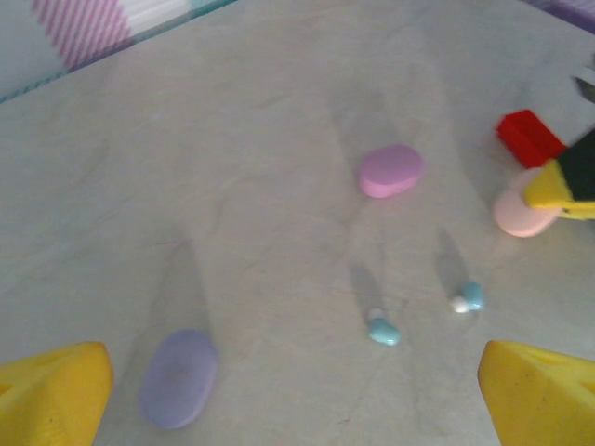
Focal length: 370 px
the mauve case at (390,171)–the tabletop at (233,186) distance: 14 centimeters
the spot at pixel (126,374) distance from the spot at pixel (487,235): 30 centimeters
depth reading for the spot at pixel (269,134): 37 centimeters
